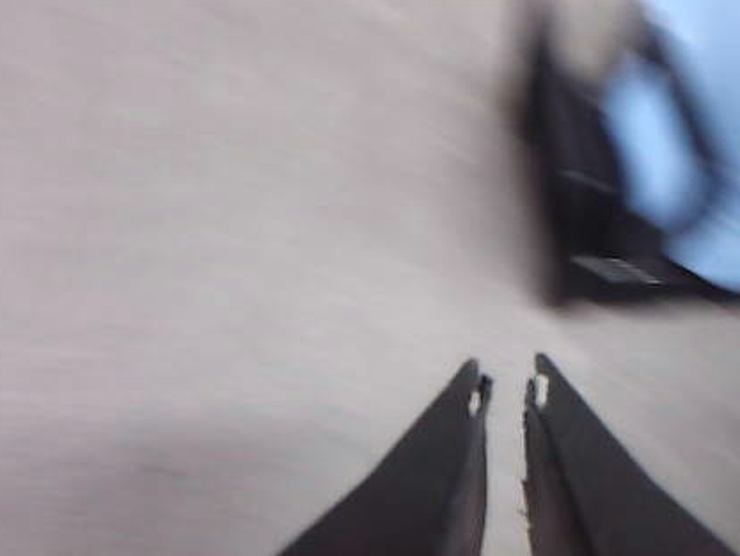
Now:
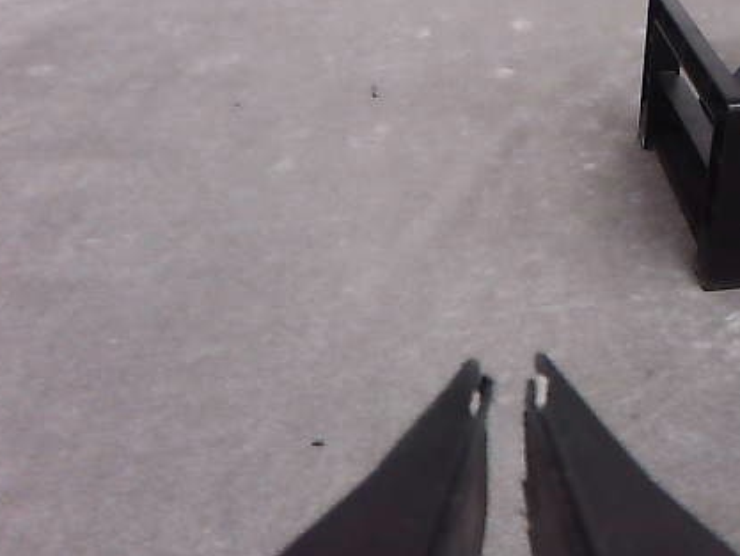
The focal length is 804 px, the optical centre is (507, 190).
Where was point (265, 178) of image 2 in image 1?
[120, 129]
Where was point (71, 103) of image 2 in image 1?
out of view
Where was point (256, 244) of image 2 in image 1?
[113, 218]
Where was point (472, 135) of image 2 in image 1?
[343, 93]
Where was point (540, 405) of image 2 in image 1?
on the gripper
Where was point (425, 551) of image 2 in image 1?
on the gripper
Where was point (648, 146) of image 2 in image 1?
[514, 128]
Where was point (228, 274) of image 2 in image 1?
[83, 255]
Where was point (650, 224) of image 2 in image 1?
[505, 225]
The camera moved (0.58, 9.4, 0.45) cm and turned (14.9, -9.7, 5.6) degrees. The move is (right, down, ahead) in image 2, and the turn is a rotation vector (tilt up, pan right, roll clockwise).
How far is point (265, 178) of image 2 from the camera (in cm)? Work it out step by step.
Same point in image 1: (120, 129)
Lens distortion: small
Corrected for the turn = (120, 129) rotated by (-14.9, 9.7, -5.6) degrees = (277, 368)
Shift in y = 368 − 178 = 190 px
Pixels from centre = 368 − 190 = 178 px
Depth = (focal length × move down − pixels from centre × move ahead) ÷ shift = (804 × 9.4 − 178 × 0.45) ÷ 190 = (7557.6 − 80.1) ÷ 190 = 7477.5 ÷ 190 = 39.4 cm
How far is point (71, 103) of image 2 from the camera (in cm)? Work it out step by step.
Same point in image 1: out of view, so can't triangulate
Estimated depth ≈ 47.5 cm
